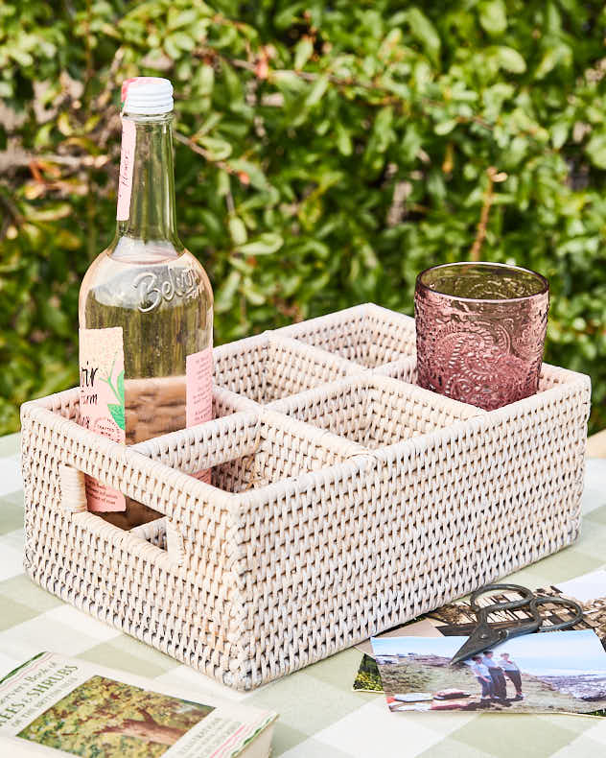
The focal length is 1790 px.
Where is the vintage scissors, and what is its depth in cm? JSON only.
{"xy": [513, 628], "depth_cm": 114.2}
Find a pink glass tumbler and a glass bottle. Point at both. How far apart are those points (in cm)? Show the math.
Pink glass tumbler: pixel (481, 332), depth ~ 124.5 cm
Glass bottle: pixel (144, 303), depth ~ 116.4 cm
Difference in the image plane ~ 22.9 cm
Depth difference = 124.5 - 116.4 = 8.1 cm
Total distance = sqrt(difference in the image plane**2 + depth difference**2) = sqrt(22.9**2 + 8.1**2) = 24.3 cm
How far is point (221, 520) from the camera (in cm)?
105.6
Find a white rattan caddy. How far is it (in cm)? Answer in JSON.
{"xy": [302, 500], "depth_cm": 108.0}
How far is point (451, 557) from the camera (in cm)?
118.8
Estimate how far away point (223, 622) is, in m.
1.077
